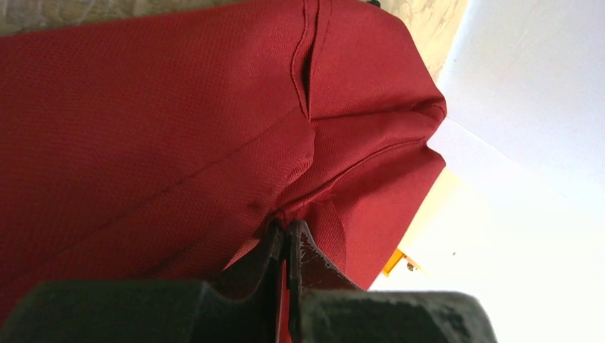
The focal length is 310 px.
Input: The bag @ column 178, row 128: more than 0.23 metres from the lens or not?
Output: no
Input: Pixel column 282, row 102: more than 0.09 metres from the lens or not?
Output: yes
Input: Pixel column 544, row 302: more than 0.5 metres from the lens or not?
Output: yes
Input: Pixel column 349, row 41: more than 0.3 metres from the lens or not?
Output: no
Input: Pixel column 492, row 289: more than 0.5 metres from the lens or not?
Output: yes
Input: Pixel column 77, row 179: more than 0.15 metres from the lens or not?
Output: no
